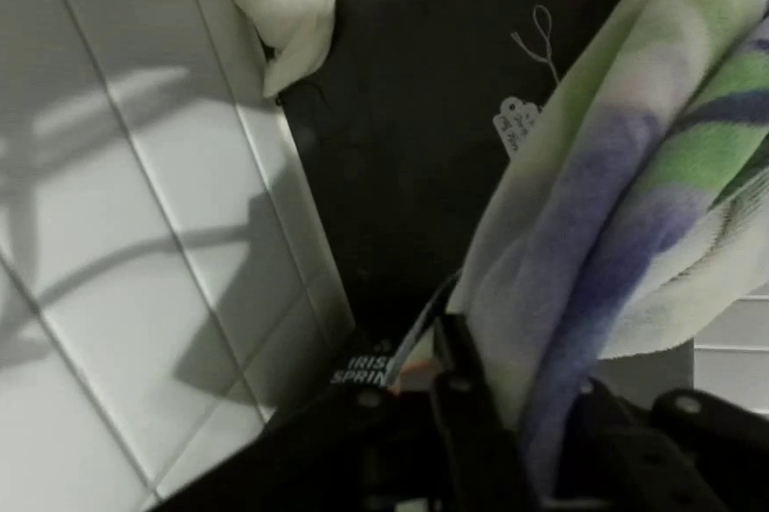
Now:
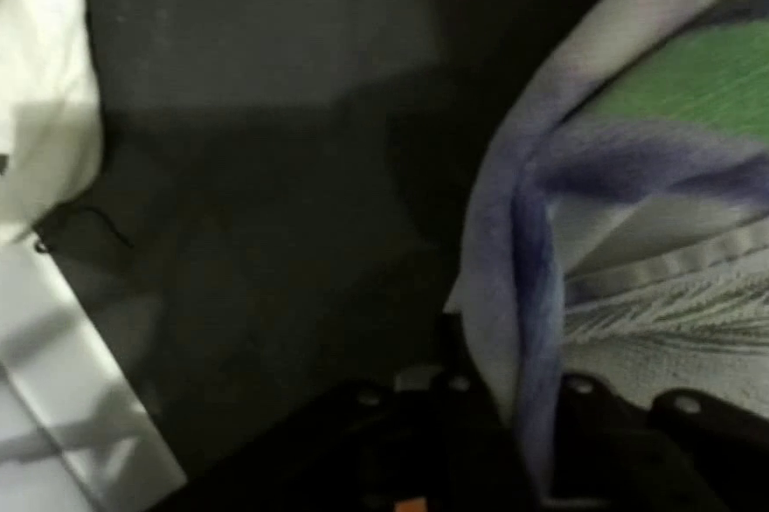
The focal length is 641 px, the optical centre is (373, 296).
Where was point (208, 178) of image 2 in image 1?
out of view
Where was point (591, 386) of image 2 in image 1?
on the gripper
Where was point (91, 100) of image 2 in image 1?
out of view
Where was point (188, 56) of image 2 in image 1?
out of view
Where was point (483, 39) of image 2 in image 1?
out of view
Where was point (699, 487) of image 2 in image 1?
on the gripper
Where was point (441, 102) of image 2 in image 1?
out of view
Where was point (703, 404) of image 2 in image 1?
on the gripper
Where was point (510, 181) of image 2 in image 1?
moved
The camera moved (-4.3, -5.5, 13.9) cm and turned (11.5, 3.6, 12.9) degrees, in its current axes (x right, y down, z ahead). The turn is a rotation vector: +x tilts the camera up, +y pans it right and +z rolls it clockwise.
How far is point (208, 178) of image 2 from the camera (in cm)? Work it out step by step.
In image 1: out of view, so can't triangulate
Estimated depth ≈ 17.7 cm
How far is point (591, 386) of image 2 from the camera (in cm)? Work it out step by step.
In image 1: it moves with the camera, so can't triangulate
Estimated depth ≈ 12.8 cm
